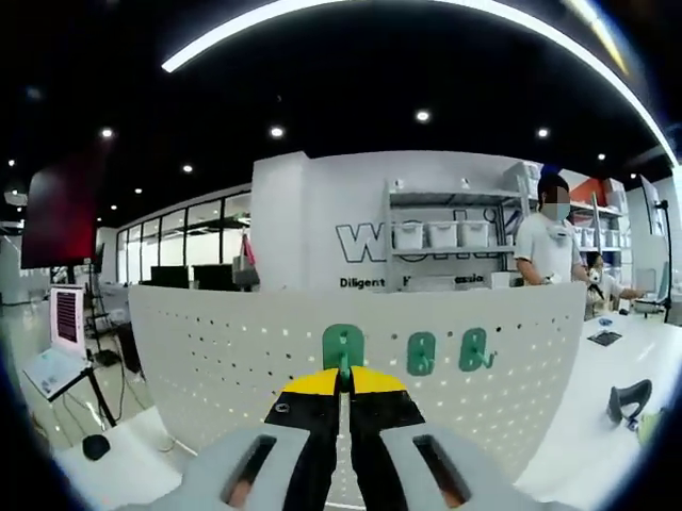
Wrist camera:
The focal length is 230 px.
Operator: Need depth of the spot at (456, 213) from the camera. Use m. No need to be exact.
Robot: Around 2.47 m.
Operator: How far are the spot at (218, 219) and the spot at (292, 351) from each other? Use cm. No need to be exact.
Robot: Around 412 cm.
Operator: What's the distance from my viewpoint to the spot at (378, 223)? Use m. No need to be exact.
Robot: Around 2.63 m.
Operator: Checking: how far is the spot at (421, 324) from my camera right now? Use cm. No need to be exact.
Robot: Around 19 cm.
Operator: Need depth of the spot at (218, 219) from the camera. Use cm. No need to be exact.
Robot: Around 358 cm.
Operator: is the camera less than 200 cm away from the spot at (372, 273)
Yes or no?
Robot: No.
